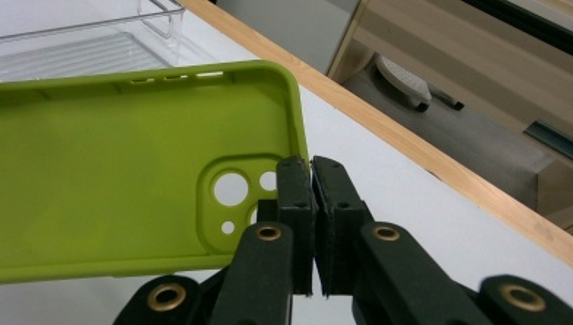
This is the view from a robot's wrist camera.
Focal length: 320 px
How far is the case at x=115, y=178 from where the picture was taken? Answer: 10.0 cm
I need the actual distance from the case at x=115, y=178 to the surface at x=538, y=130, not the on-screen one. Answer: 150.0 cm
I want to know how far the surface at x=273, y=8 is from the surface at x=519, y=159. Answer: 158.4 cm
Need depth of the surface at x=538, y=130 from the camera. Answer: 120.7 cm
